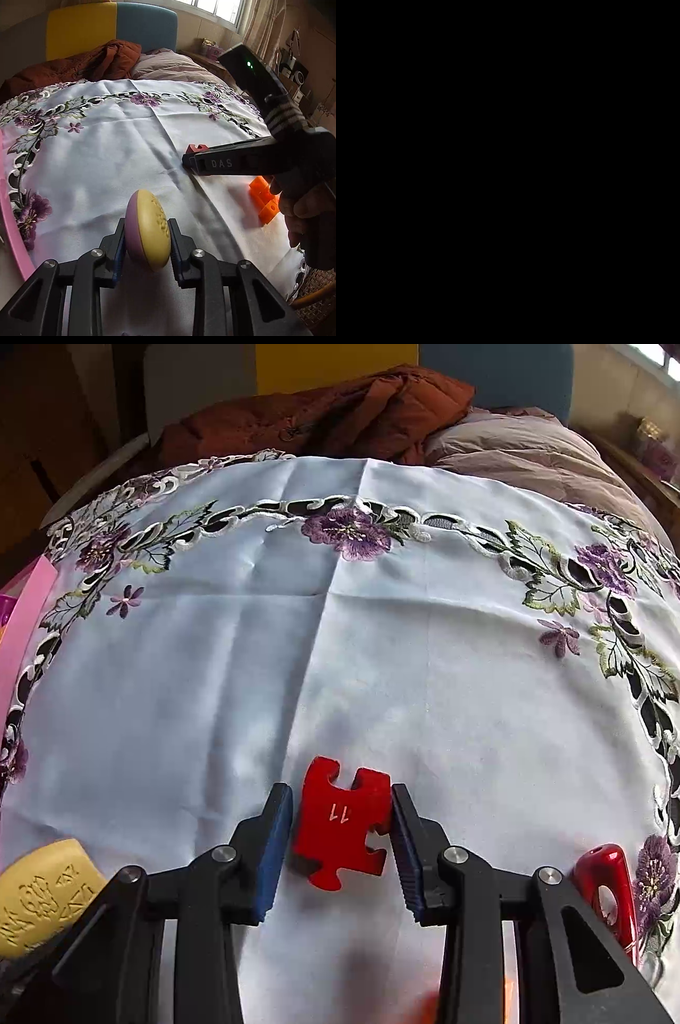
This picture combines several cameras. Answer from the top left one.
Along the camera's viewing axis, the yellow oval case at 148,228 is 9 cm out.
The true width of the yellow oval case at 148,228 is 3 cm.
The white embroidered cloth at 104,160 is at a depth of 18 cm.
